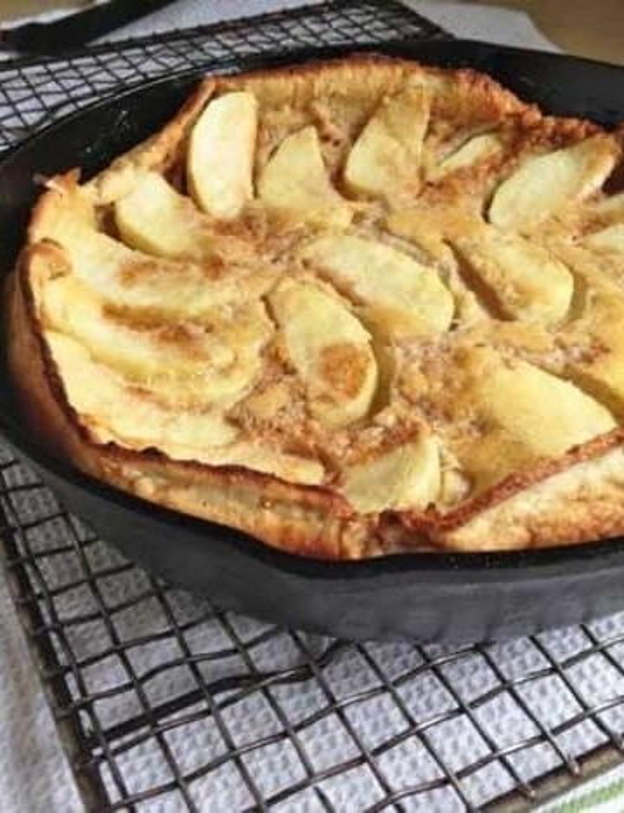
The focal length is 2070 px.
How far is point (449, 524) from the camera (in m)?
0.525
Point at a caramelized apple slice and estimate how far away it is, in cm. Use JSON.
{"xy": [163, 422], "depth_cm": 57.9}
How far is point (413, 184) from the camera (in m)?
0.696
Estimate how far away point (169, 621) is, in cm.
57.8
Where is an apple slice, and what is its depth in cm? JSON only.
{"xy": [162, 347], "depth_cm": 60.2}
